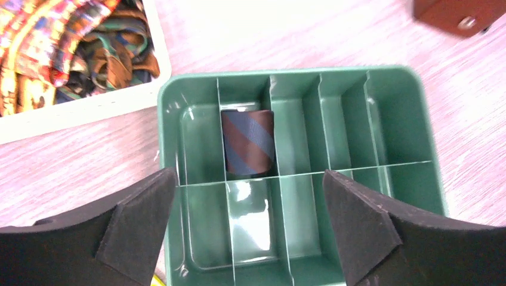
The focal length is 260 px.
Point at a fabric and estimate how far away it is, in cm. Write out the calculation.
Position in the image: (248, 125)
Edge pixels: (247, 111), (249, 174)
Span in the image = sqrt((249 - 247)**2 + (174 - 111)**2) = 63 px
Real span ~ 6.4 cm
Distance = focal length * real span / span in the image = 260 * 6.4 / 63 = 26.4 cm
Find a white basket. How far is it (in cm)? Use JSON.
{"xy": [36, 122], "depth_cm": 28.3}
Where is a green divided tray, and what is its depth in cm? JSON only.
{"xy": [250, 238], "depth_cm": 33.8}
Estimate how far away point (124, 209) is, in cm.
9.2
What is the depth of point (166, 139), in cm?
27.6
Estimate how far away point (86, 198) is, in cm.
32.3
